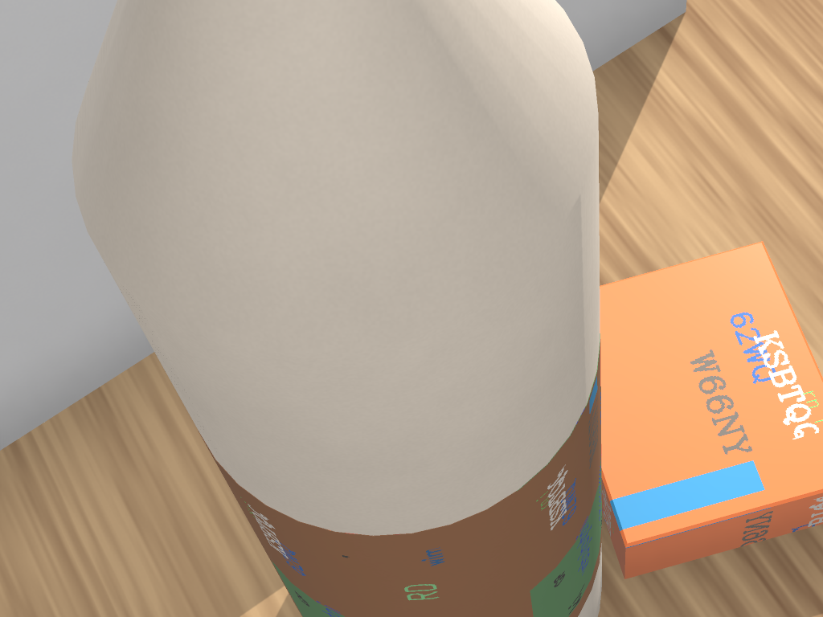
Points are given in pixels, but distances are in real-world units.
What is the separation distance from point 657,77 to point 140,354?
0.204 meters

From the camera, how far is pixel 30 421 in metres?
0.491

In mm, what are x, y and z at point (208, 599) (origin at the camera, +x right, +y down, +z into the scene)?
(-61, 88, 460)

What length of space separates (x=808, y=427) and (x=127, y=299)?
246 mm

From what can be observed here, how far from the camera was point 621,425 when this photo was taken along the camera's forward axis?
0.442m

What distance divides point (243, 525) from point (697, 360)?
0.147 meters

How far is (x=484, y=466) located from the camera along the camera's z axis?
11.09 inches

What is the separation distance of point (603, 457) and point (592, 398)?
12.7cm

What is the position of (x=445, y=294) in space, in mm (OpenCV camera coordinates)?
(5, -2, 229)

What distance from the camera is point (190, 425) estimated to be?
49.0cm

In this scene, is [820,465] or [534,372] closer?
[534,372]

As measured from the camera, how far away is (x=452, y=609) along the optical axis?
0.341 metres

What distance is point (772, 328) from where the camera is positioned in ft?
1.483

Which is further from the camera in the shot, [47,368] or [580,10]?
[580,10]

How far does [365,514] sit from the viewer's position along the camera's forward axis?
0.948ft

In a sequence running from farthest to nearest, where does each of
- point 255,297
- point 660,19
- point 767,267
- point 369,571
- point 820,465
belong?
point 660,19
point 767,267
point 820,465
point 369,571
point 255,297

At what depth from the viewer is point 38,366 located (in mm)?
472

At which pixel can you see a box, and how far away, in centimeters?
(706, 411), 44.1 centimeters
